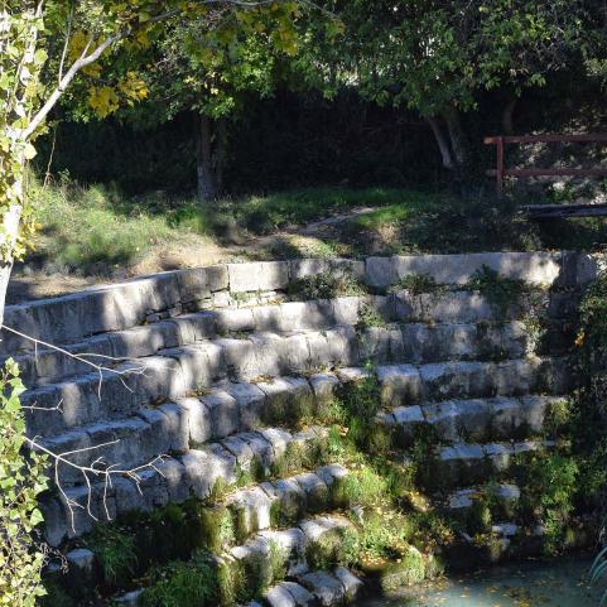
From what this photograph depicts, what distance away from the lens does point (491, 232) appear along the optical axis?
13549mm

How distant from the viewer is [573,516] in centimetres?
1164

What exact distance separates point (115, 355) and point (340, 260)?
3.20 metres

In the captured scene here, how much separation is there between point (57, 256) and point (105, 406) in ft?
10.4

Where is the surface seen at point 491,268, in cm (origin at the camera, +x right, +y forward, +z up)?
(197, 1290, 37)

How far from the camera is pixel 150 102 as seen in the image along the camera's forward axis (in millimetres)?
16413

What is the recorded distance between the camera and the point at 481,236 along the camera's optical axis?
44.2ft

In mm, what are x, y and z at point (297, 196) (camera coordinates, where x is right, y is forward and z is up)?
(-86, 15977, 1400)

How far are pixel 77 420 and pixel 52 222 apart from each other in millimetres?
4523

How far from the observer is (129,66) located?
14091 millimetres

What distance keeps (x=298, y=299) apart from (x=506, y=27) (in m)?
4.83

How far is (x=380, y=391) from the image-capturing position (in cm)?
1179

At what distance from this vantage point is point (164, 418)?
32.7 ft

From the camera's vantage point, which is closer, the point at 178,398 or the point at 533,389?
the point at 178,398

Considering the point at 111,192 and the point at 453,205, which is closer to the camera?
the point at 453,205

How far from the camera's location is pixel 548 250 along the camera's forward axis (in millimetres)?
13319

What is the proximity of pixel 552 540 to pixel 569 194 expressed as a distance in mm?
6120

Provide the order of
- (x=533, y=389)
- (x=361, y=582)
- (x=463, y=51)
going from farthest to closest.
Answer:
(x=463, y=51), (x=533, y=389), (x=361, y=582)

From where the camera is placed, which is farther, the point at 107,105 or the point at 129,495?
the point at 129,495

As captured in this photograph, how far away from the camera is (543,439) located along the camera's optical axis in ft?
39.8

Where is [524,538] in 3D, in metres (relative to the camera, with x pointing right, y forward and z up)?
(2.05, 11.31, -2.18)

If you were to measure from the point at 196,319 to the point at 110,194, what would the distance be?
567 centimetres

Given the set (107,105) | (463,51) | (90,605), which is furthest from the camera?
(463,51)
